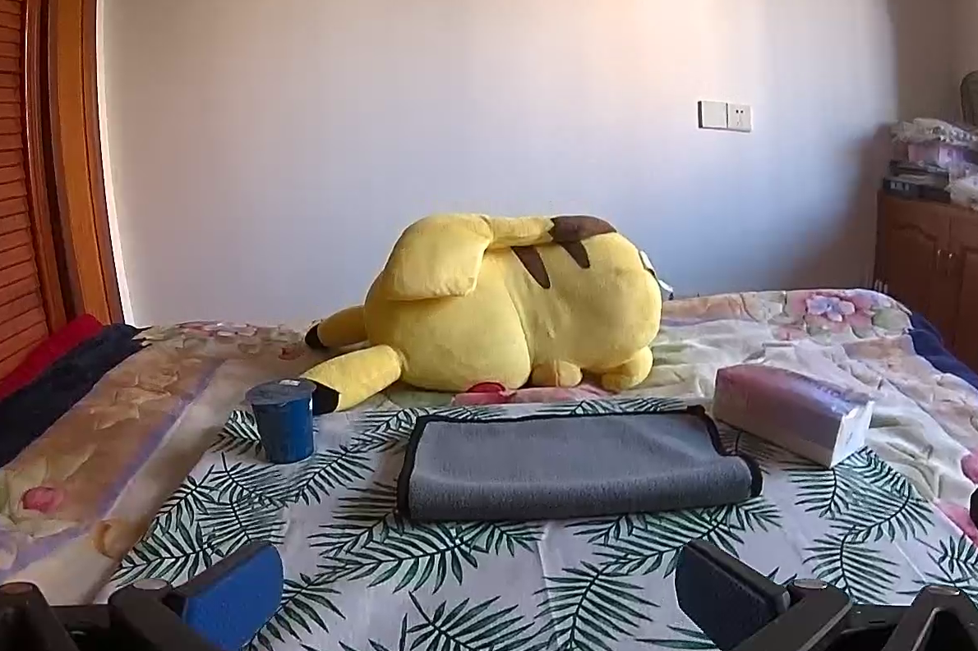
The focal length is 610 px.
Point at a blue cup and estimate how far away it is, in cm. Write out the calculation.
Location: (283, 404)
Opposite edges: (280, 380), (280, 463)
Apparent size = 463 − 380 = 83 px
True size ≈ 7.7 cm
Distance = focal length × true size / apparent size = 610 × 7.7 / 83 = 56.6 cm
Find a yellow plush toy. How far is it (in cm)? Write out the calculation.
Location: (507, 300)
Opposite edges: (474, 214), (486, 381)
Apparent size = √((486 − 474)² + (381 − 214)²) = 167 px
True size ≈ 20.7 cm
Distance = focal length × true size / apparent size = 610 × 20.7 / 167 = 75.6 cm
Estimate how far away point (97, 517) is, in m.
0.47
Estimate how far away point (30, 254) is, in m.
0.70
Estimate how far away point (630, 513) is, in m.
0.45
